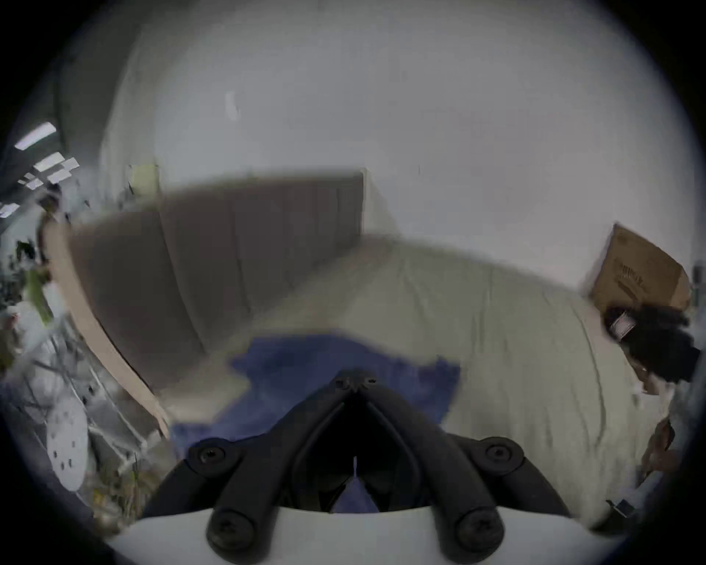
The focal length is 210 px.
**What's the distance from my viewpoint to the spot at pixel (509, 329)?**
49.1 cm

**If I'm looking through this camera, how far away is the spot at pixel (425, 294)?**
62.7 cm

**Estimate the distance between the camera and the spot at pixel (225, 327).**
43.0 cm

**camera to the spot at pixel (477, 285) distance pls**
69.3 cm

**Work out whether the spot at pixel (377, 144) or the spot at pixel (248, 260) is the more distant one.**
the spot at pixel (377, 144)

